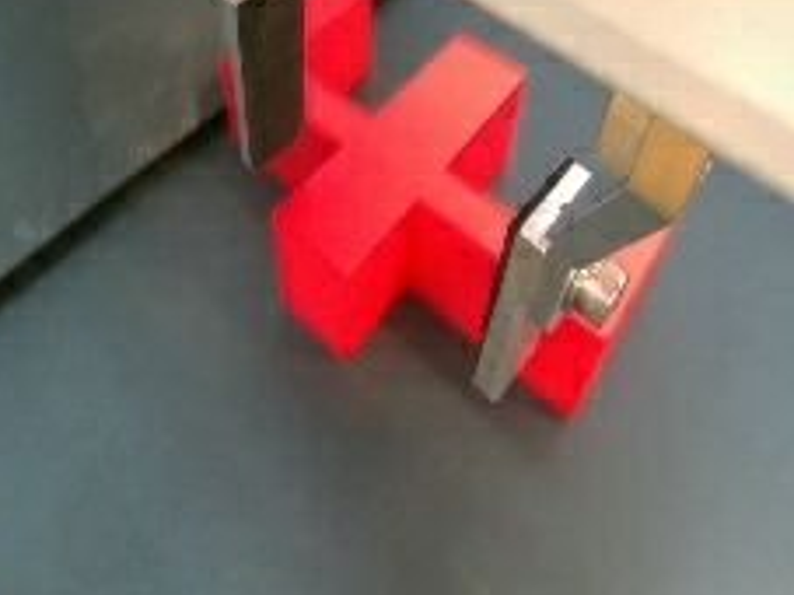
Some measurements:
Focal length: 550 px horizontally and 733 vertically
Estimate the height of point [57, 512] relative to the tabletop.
approximately 0 mm

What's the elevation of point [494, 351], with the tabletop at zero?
approximately 40 mm

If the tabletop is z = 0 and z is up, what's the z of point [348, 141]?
approximately 29 mm

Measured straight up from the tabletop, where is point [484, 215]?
approximately 30 mm

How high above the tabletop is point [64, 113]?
approximately 28 mm

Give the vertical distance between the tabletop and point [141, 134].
approximately 15 mm

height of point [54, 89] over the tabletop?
approximately 33 mm

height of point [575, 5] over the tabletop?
approximately 111 mm

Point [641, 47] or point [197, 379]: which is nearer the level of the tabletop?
point [197, 379]

